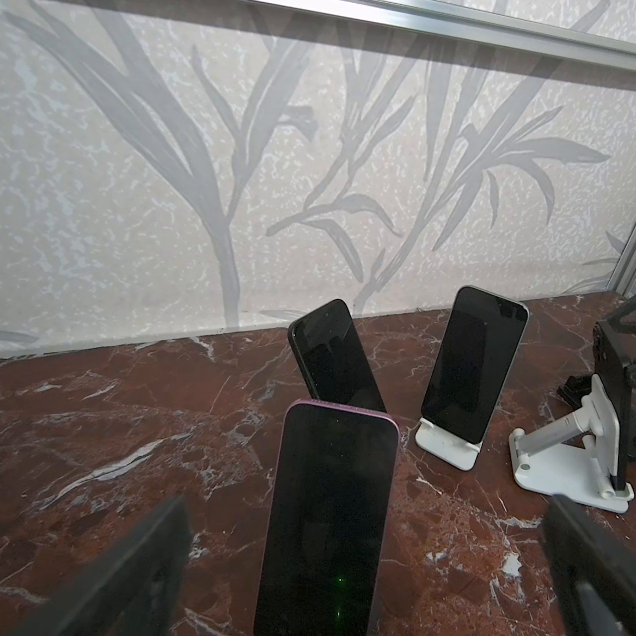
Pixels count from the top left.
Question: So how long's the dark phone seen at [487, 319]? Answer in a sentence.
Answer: It comes to about 14.3 cm.

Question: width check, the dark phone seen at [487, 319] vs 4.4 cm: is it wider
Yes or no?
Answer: yes

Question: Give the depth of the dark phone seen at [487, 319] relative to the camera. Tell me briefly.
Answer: Depth: 36.1 cm.

